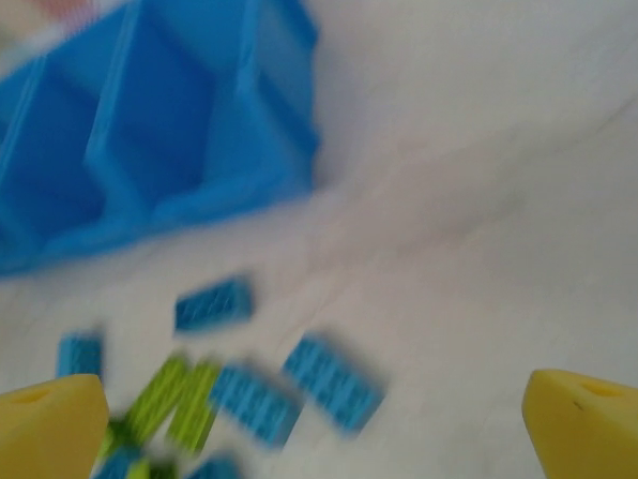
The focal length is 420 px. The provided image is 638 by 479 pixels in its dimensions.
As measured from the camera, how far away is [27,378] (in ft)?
1.44

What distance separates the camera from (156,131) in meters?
0.38

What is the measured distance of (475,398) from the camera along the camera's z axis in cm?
24.4

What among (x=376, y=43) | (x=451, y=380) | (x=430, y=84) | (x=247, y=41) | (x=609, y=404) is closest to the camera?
(x=609, y=404)

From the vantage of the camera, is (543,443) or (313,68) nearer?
(543,443)

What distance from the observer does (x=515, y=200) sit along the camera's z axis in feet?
0.91

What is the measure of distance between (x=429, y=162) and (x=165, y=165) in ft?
0.77

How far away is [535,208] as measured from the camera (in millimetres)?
268

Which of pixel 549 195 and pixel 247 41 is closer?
pixel 549 195

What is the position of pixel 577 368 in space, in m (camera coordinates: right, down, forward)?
(0.138, 0.069, 0.228)

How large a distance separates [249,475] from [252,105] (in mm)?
251

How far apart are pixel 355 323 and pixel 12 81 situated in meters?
0.52

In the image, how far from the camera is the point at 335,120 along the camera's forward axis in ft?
1.23

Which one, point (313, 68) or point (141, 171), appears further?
point (313, 68)

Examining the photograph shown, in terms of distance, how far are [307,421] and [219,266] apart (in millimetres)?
155

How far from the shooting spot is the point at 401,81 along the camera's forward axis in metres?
0.36

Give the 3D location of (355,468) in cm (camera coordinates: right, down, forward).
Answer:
(2.3, 14.1, 25.9)

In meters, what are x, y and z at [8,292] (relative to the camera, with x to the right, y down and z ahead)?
(-0.398, 0.067, 0.523)

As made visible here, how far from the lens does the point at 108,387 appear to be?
380 millimetres

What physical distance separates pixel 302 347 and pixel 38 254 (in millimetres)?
314

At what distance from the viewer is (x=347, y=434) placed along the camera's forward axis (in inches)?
10.09

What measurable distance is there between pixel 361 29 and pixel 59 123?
34.7 centimetres

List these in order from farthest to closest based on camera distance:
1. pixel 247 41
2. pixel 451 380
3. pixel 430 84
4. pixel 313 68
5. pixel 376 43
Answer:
pixel 313 68
pixel 376 43
pixel 430 84
pixel 247 41
pixel 451 380
